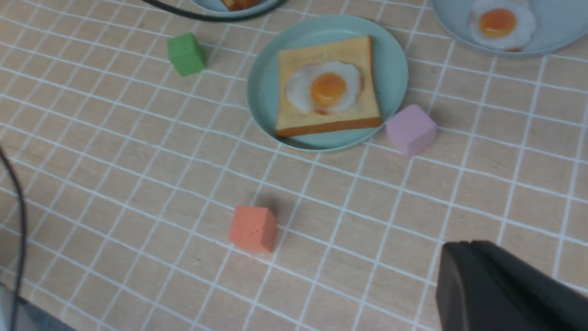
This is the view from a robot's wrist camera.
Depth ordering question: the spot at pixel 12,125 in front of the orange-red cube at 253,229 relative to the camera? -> No.
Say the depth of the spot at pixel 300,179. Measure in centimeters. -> 45.7 cm.
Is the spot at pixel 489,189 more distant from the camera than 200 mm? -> Yes.
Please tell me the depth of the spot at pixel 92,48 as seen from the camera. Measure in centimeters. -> 63.0 cm.
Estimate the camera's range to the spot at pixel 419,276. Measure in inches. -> 15.2 in.
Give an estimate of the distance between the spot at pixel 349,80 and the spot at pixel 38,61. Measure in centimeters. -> 49.9 cm.
